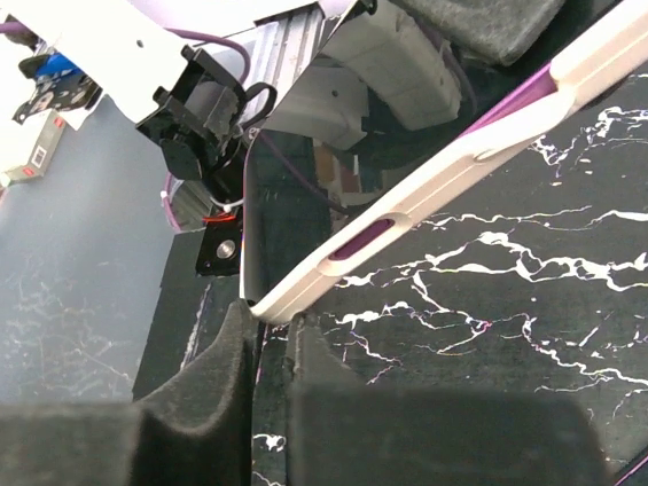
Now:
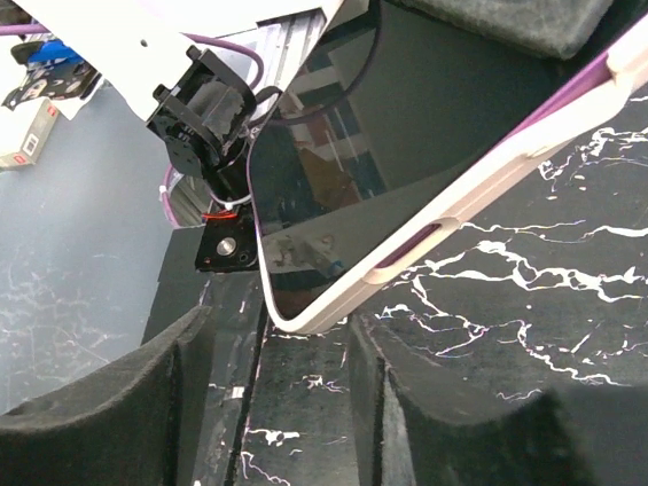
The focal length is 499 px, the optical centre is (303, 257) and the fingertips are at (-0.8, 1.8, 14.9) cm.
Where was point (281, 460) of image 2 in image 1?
[282, 465]
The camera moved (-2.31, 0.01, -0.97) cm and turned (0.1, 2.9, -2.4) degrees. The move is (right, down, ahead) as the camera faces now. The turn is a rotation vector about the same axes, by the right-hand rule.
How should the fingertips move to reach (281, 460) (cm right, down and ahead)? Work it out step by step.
Same point in image 1: (282, 465)
Lens distortion: small
Without the rotation = (282, 465) rotated by (-0.1, -2.9, 2.4) degrees = (248, 465)
Disparity in x = 248 − 281 = -33 px
Pixels from centre = 248 − 303 = -55 px
Depth = (focal length × move right − pixels from centre × move ahead) ÷ disparity = (499 × (-2.31) − (-55) × (-0.97)) ÷ (-33) = (-1152.69 − 53.35) ÷ (-33) = -1206.04 ÷ (-33) = 36.5 cm
Right of the camera = (x − centre x) × depth ÷ focal length = (281 − 303) × 36.5 ÷ 499 = -1.6 cm
Down from the camera = (y − centre y) × depth ÷ focal length = (460 − 257) × 36.5 ÷ 499 = 14.8 cm
Offset = (right, down, depth) − fingertips = (-1.6, 14.8, 36.5) − (-0.8, 1.8, 14.9) = (-0.8, 13.0, 21.6) cm
Between the fingers? no
